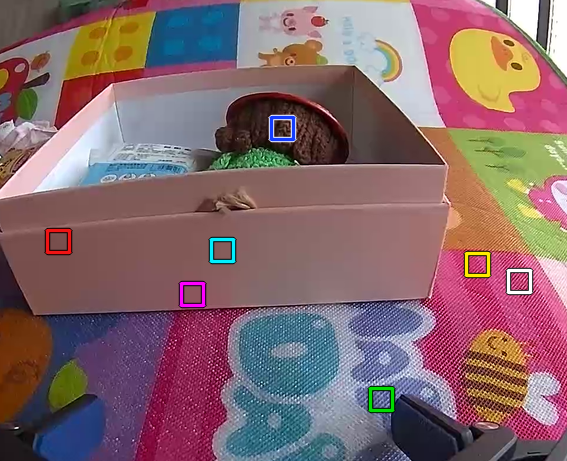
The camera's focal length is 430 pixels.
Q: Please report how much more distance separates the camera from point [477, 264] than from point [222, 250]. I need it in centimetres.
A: 4.3 cm
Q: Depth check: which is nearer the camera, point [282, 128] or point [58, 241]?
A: Point [58, 241]
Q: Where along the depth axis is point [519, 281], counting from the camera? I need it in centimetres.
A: 21.1 cm
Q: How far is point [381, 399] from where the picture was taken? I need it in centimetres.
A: 15.5 cm
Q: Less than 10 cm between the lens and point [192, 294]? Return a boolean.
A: False
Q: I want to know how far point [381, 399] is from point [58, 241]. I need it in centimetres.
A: 14.8 cm
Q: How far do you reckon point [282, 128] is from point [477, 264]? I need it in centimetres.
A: 12.7 cm
